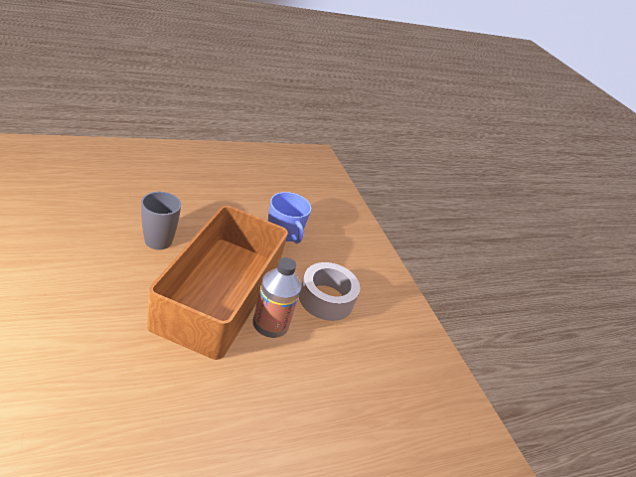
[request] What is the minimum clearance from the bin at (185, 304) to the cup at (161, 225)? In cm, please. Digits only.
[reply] 5.8
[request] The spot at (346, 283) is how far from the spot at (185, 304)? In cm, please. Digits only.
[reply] 31.0
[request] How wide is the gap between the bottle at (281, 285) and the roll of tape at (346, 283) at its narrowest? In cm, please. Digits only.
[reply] 4.6
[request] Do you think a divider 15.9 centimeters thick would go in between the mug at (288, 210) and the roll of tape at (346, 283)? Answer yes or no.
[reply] No.
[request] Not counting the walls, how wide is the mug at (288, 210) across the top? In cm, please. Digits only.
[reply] 8.4
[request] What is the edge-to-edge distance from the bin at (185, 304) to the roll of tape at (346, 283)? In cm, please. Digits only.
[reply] 5.9
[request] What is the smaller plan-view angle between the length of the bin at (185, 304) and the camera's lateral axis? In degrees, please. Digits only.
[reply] 72
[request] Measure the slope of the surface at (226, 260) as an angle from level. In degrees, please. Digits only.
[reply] 0
